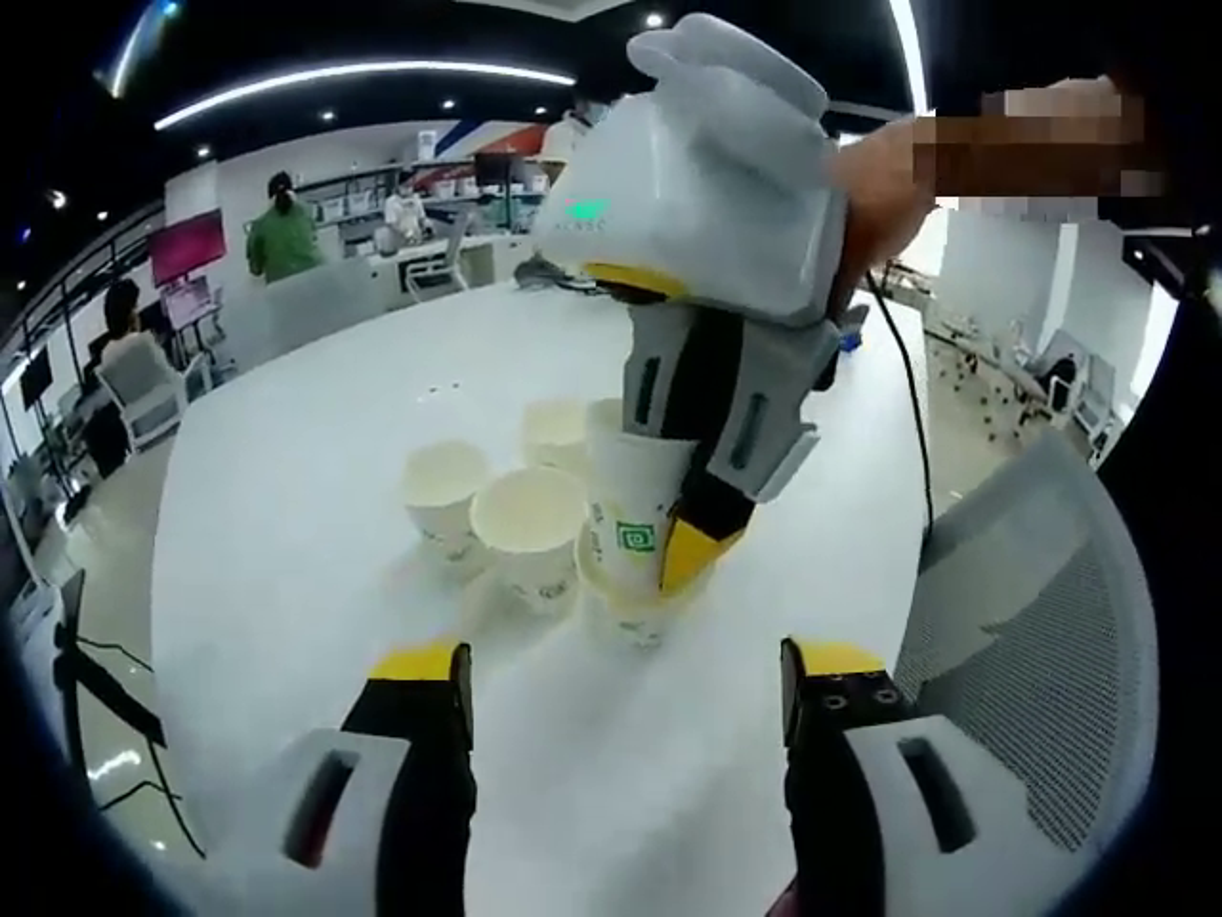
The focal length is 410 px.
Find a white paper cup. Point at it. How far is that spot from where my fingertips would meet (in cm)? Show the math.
Where the fingertips would meet: at (614, 619), depth ≈ 12.4 cm
White paper cup: at (527, 514), depth ≈ 24.2 cm
Forward = object depth − fingertip depth = 24.2 − 12.4 = 11.8 cm
Right of the fingertips ≈ -5.5 cm
Down from the fingertips ≈ -1.9 cm
Total distance = √(forward² + right² + down²) = √(11.8² + (-5.5)² + (-1.9)²) = 13.2 cm
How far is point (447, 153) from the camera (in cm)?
344.5
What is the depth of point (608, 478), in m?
0.18
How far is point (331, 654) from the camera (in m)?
0.21
